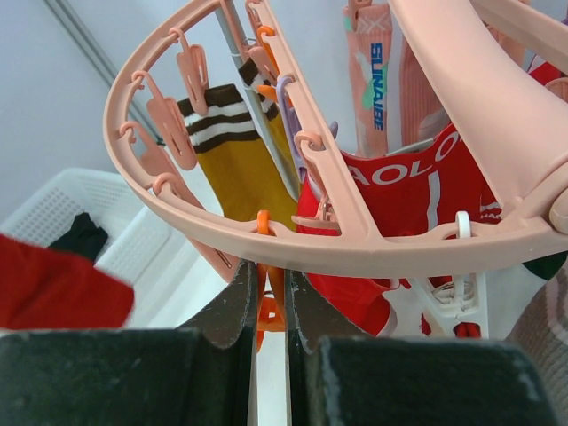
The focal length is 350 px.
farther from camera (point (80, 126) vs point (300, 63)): point (80, 126)
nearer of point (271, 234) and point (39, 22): point (271, 234)
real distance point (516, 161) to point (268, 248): 91 mm
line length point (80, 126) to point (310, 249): 857 mm
